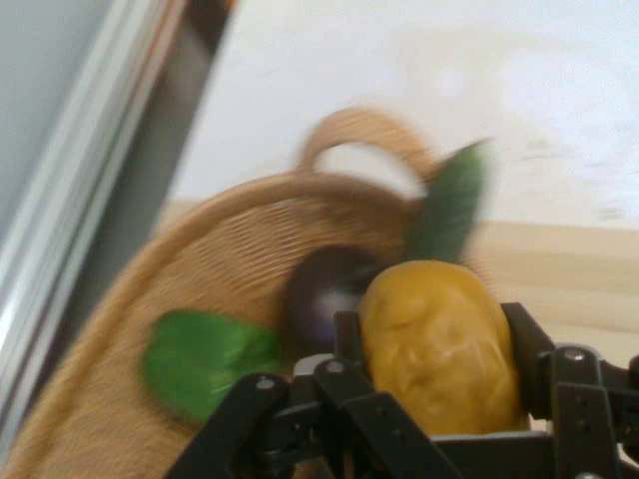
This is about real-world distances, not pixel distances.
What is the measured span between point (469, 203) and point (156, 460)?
28.2 cm

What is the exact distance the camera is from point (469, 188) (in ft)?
0.991

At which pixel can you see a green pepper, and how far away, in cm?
[201,358], 37.6 cm

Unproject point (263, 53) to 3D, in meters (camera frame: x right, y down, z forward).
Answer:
(-0.050, -0.162, 0.530)

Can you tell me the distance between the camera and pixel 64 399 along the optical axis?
40.2cm

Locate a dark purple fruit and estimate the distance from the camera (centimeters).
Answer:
(324, 289), 36.2 centimeters

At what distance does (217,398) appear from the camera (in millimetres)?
367

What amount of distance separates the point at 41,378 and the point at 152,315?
0.574ft

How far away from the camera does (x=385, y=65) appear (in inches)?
19.61

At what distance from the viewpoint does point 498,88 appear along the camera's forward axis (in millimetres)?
468

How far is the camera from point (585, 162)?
0.431 meters

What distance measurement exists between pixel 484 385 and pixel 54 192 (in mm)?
464

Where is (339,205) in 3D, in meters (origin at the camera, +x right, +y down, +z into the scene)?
(0.013, -0.023, 0.411)

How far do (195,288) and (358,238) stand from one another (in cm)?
11.9

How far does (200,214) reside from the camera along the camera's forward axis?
0.411 metres

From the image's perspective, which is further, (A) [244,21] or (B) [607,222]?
(A) [244,21]

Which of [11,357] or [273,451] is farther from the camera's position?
[11,357]

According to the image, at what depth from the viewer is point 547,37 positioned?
476 millimetres

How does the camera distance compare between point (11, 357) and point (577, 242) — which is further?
point (11, 357)
